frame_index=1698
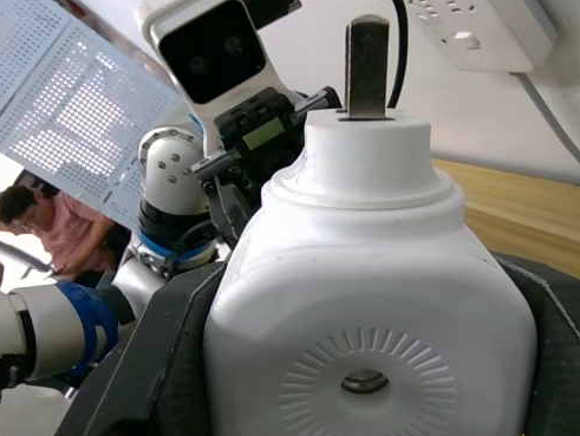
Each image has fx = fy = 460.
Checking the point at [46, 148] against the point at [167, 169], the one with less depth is the point at [167, 169].
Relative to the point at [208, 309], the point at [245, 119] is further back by 0.138 metres.
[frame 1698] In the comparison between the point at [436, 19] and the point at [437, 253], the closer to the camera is the point at [437, 253].
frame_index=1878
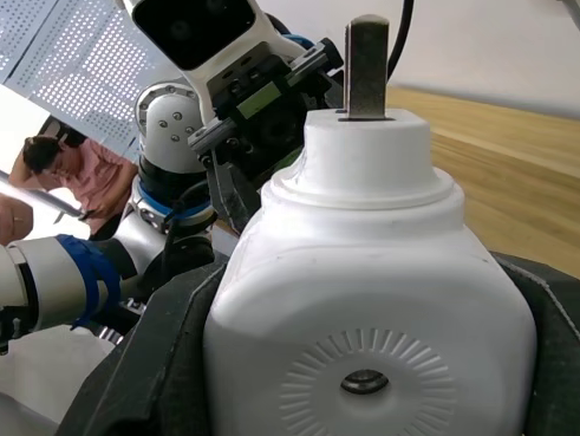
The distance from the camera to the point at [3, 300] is 0.302 metres.
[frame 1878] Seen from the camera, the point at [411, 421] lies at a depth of 0.076 metres.
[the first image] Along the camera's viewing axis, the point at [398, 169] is 0.073 metres out.
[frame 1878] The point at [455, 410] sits 0.074 metres from the camera.
